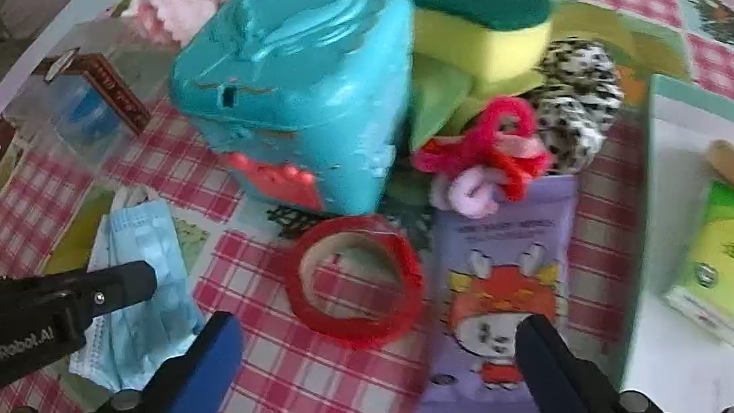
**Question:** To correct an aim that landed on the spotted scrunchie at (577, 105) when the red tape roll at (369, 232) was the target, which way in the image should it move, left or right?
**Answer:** Left.

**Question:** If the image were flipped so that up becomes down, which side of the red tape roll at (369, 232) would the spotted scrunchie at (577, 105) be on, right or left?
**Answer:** Right.

